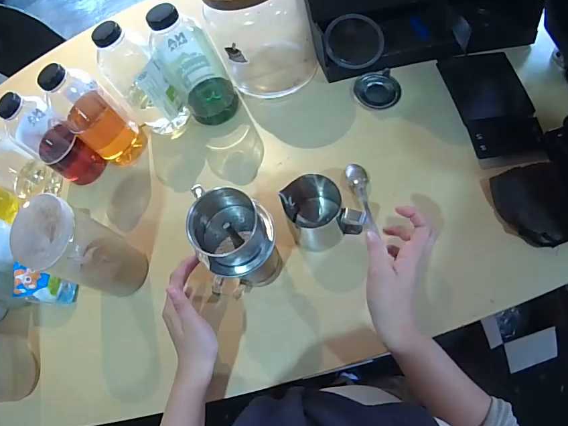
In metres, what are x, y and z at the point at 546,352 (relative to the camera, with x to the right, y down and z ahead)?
(0.761, 0.359, 0.949)

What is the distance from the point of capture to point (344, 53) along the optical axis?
0.64m

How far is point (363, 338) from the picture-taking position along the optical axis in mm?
492

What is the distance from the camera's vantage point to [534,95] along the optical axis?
1.840 ft

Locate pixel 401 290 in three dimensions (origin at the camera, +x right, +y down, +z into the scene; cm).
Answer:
(12.4, 7.8, 41.3)

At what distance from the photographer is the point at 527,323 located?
0.99 metres

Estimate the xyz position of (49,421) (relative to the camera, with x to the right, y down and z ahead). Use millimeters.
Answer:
(-383, 332, 529)

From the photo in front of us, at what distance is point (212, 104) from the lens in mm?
638

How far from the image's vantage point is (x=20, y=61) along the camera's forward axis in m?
0.93

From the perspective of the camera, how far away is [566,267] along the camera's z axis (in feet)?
1.62

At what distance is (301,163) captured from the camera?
23.91 inches

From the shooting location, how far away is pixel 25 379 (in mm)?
546
